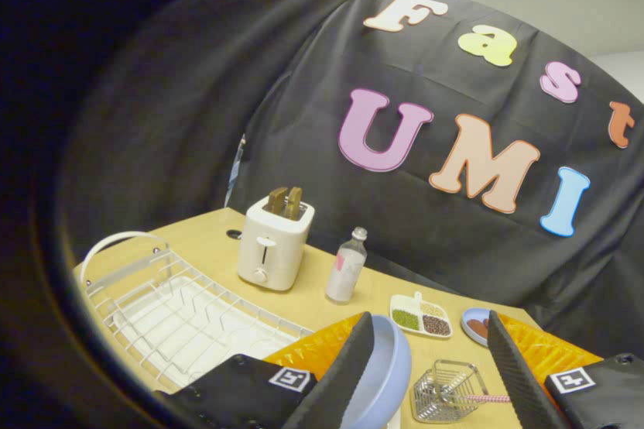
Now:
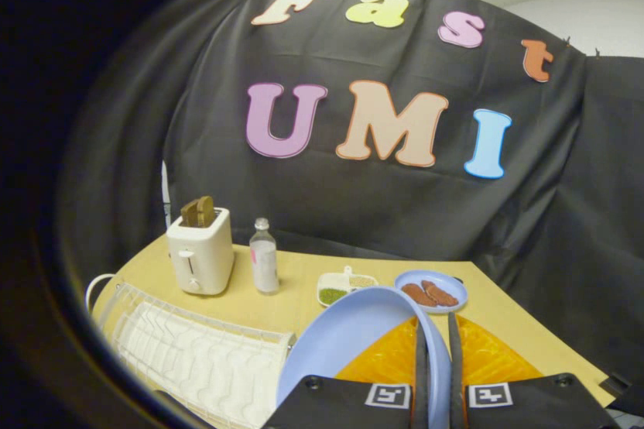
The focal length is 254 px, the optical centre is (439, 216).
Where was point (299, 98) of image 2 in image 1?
[403, 116]
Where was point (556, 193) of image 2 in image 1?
[613, 258]
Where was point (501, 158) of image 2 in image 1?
[574, 218]
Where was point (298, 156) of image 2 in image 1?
[388, 173]
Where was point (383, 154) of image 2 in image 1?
[471, 192]
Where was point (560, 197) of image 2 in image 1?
[614, 262]
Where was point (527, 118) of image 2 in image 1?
[603, 182]
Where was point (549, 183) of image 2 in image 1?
[608, 248]
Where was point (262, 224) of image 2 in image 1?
[360, 234]
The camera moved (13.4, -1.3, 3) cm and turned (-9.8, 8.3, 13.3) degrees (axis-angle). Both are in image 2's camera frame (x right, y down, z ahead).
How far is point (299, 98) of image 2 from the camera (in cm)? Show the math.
Same point in image 1: (403, 116)
Lens distortion: too large to triangulate
Depth by eye ≈ 64.4 cm
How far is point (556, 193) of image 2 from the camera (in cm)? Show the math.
Same point in image 1: (613, 258)
Lens distortion: too large to triangulate
Depth by eye ≈ 106.2 cm
